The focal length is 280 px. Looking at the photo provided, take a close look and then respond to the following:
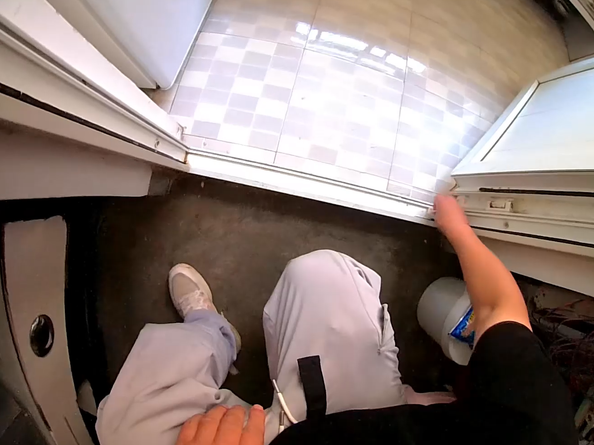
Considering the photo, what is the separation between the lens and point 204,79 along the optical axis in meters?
0.623

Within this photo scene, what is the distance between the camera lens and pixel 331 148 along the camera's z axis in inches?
26.67

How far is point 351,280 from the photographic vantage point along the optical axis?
400 millimetres

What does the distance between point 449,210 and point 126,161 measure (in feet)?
2.156

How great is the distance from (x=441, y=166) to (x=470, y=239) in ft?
1.085

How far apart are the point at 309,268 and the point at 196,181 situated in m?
0.383

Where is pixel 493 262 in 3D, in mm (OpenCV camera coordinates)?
(321, 70, 376)

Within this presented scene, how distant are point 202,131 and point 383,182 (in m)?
0.480

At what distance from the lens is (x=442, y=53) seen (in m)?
0.693

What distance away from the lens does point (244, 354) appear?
2.415 ft

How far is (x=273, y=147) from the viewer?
0.663 m

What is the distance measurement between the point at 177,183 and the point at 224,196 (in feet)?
0.406

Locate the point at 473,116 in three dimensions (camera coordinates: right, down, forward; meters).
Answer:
(0.558, -0.339, 0.720)

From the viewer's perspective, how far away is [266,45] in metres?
0.632

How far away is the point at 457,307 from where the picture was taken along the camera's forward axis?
1.861 feet

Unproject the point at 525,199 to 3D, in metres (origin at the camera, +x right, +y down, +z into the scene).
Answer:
(0.478, -0.045, 0.445)

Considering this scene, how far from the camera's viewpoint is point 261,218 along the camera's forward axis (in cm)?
66.3
